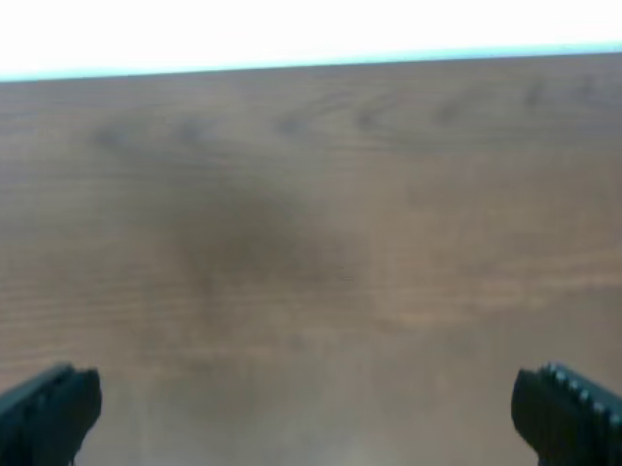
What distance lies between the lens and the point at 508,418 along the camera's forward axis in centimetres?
40.4

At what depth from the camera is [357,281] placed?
44.6 centimetres

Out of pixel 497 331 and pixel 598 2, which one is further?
pixel 598 2

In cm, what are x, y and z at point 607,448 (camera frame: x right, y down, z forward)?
(4.6, 3.3, 7.0)

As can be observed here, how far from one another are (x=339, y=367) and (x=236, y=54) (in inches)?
14.67

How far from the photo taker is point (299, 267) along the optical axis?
1.456ft

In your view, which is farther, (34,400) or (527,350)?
(527,350)

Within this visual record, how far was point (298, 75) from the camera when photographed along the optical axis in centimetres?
56.3

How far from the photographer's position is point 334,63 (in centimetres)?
58.1

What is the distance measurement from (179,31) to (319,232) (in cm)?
26.8

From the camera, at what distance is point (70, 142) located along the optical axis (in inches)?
18.60

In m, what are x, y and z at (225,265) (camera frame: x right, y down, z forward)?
(-0.081, 0.031, 0.434)

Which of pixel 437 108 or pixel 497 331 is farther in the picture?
pixel 437 108

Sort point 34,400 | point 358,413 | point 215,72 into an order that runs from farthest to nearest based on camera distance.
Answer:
point 215,72 > point 358,413 > point 34,400

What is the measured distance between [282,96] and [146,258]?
25.2 cm

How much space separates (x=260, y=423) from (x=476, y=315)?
229 mm

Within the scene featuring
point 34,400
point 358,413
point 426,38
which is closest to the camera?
point 34,400

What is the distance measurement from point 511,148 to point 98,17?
1.595 ft

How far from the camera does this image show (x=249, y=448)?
36.5 cm

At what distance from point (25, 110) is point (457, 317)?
49.7 centimetres

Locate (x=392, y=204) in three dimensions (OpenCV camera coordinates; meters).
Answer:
(0.088, -0.031, 0.493)

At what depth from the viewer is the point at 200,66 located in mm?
540

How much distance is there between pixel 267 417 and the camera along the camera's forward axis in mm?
378
